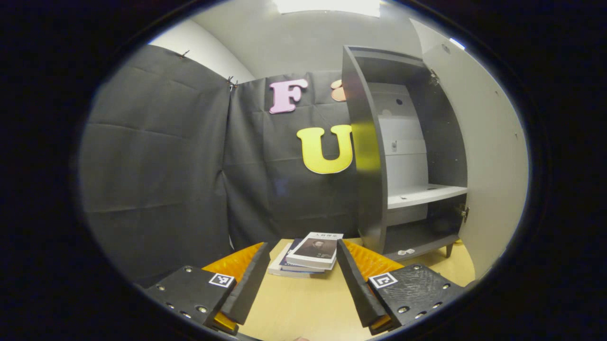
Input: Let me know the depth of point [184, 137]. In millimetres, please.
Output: I'd say 626 millimetres.
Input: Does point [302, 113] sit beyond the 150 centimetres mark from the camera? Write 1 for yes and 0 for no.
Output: 0
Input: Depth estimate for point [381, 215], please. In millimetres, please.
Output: That's 351 millimetres.
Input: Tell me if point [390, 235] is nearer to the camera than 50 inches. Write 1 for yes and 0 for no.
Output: 1
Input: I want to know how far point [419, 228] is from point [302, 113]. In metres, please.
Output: 1.003 metres or so.
